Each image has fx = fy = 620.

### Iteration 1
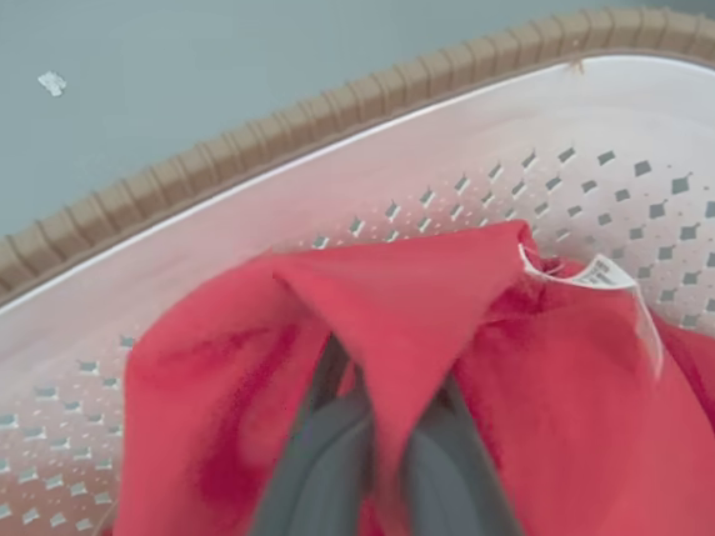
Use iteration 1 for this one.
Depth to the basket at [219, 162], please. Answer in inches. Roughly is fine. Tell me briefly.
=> About 5 inches from the camera.

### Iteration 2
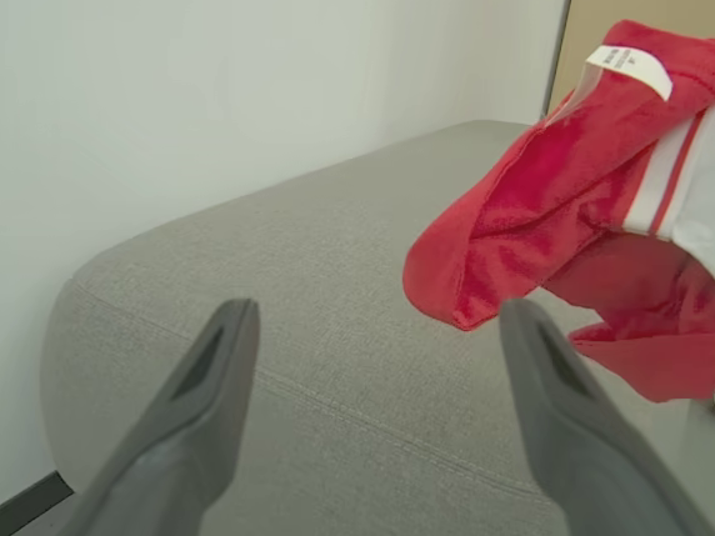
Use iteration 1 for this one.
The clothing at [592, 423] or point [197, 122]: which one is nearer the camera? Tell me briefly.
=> The clothing at [592, 423], it seems.
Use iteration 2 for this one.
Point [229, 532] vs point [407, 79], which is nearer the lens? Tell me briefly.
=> The nearer one is point [229, 532].
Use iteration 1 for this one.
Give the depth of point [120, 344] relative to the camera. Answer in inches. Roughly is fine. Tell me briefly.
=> The camera is 6 inches from point [120, 344].
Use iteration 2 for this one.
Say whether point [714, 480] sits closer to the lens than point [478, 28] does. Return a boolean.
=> True
